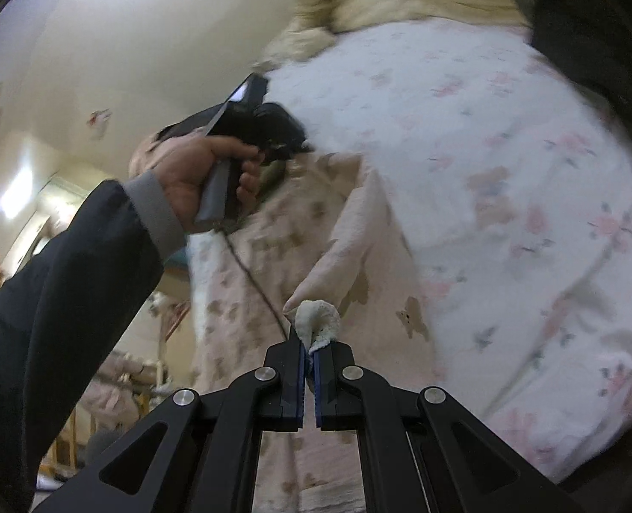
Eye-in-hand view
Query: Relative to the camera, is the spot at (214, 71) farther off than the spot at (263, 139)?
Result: yes
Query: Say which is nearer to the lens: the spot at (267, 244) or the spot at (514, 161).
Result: the spot at (514, 161)
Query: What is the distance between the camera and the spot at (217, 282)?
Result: approximately 54.5 cm
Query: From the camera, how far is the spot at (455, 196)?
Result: approximately 23.1 cm
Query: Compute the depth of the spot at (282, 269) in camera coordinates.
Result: approximately 39.3 cm
